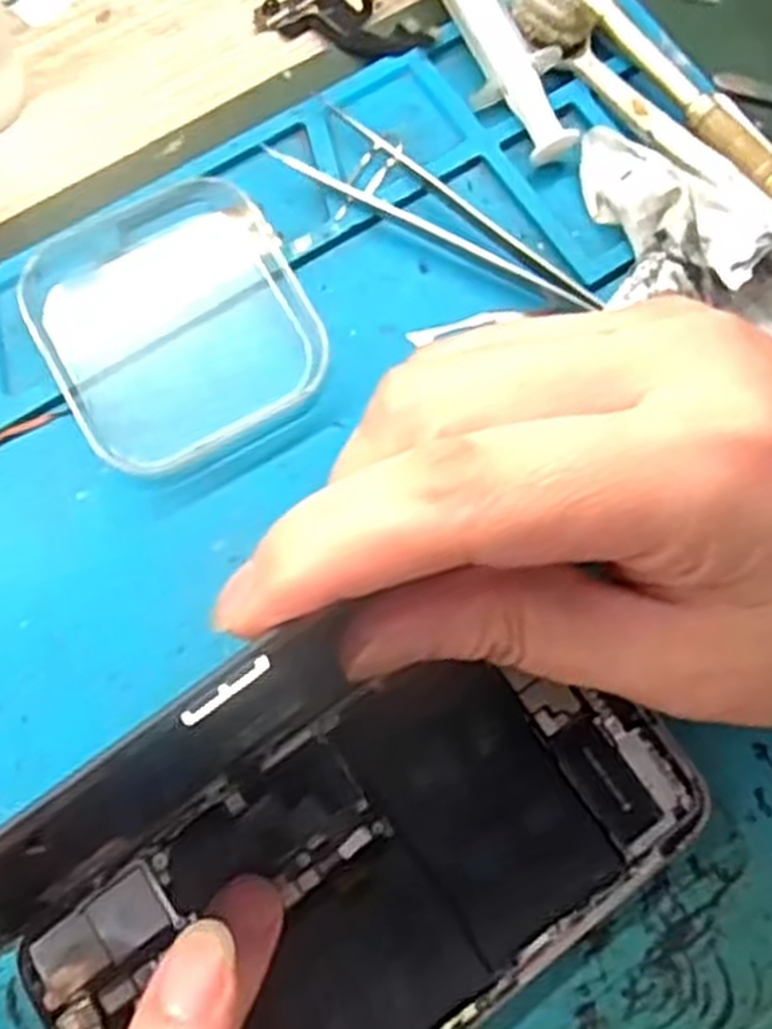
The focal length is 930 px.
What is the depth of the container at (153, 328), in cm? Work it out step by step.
Endpoints: (112, 209), (236, 448)
Actual size: about 6.8 cm
Size in pixels = sqrt((236 - 112)^2 + (448 - 209)^2) = 269 px
Distance = focal length * actual size / size in pixels = 930 * 6.8 / 269 = 23.5 cm
